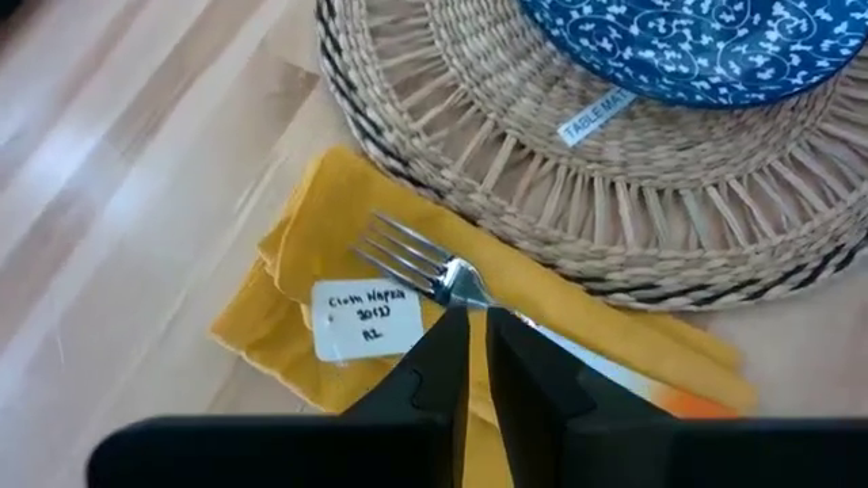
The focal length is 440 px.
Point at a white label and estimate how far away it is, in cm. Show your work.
Location: (366, 311)
Edges: (314, 321), (421, 317)
Size in pixels = sqrt((421 - 314)^2 + (321 - 317)^2) = 107 px
Physical size ≈ 4.7 cm
Distance = focal length * physical size / size in pixels = 440 * 4.7 / 107 = 19.3 cm
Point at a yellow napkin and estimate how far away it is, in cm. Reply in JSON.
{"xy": [648, 340], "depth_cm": 20.1}
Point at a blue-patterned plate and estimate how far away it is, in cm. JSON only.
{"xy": [697, 53], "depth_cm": 23.8}
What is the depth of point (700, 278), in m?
0.213
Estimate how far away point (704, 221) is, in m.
0.223
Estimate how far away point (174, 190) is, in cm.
23.5
